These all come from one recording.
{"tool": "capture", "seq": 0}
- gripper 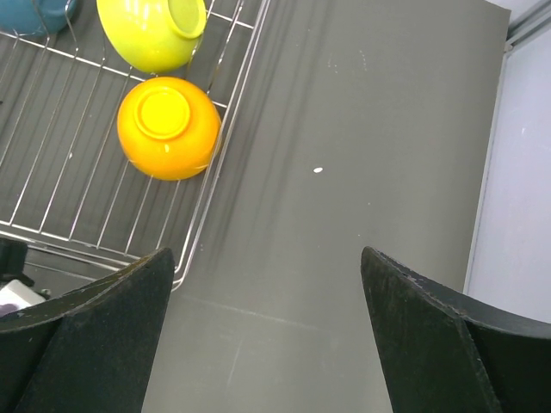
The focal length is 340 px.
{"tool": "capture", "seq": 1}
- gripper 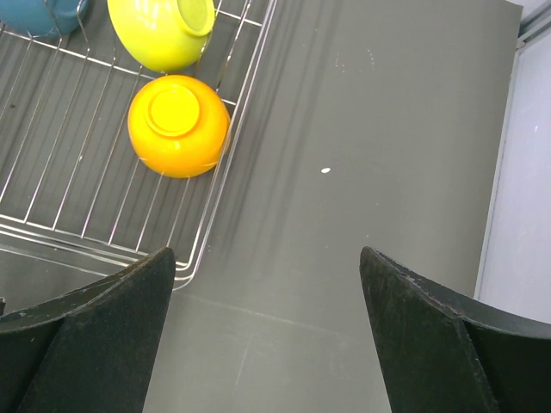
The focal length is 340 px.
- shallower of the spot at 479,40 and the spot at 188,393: The spot at 188,393
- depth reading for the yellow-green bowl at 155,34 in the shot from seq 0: 12.4 in
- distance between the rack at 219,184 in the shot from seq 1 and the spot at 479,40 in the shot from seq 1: 16.9 in
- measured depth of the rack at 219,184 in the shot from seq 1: 16.0 in
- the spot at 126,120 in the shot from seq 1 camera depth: 15.7 in
